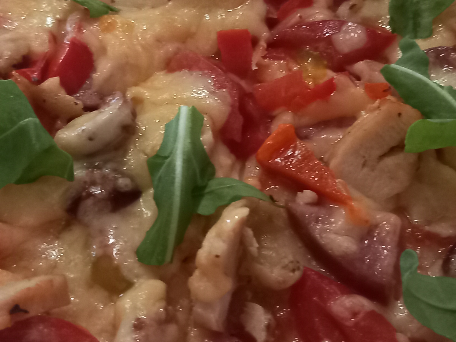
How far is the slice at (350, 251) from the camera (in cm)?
16.6
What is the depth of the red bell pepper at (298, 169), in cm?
18.1
